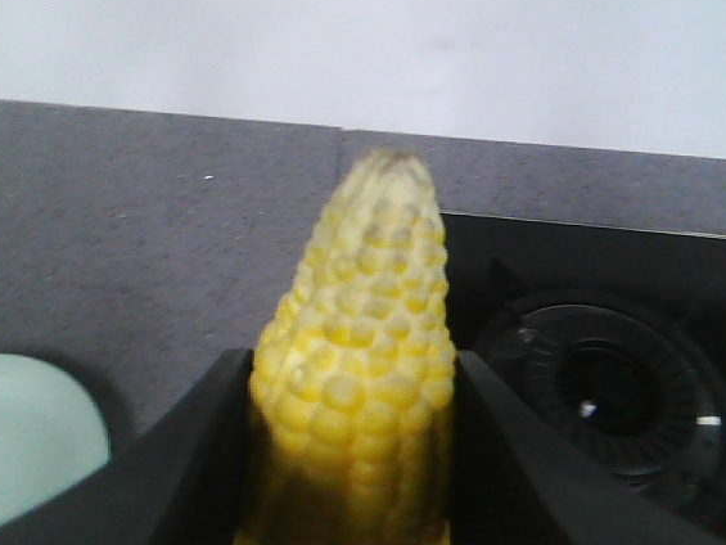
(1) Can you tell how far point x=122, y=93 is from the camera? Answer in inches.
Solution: Around 24.8 in
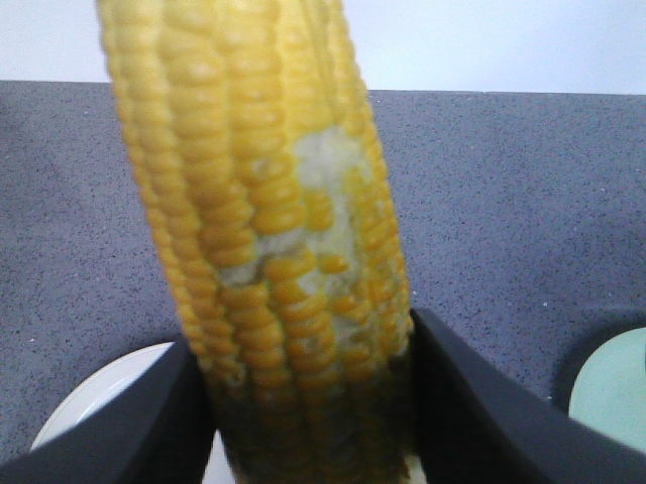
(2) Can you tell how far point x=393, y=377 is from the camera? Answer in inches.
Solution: Around 3.4 in
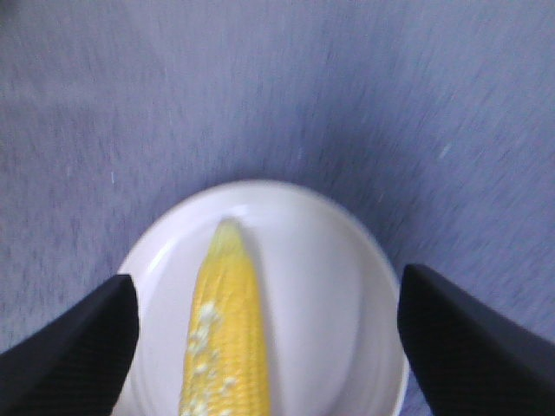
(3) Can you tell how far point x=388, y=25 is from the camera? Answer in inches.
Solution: Around 15.3 in
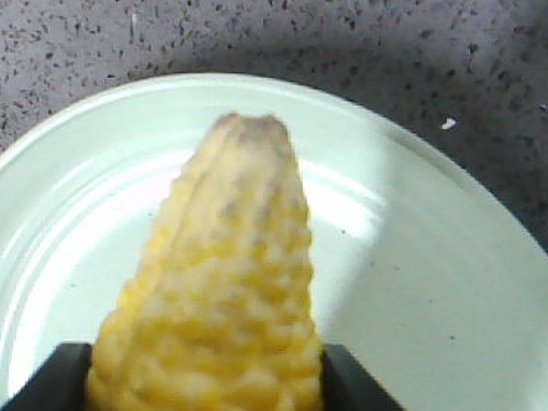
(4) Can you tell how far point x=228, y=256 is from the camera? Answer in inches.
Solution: Around 4.1 in
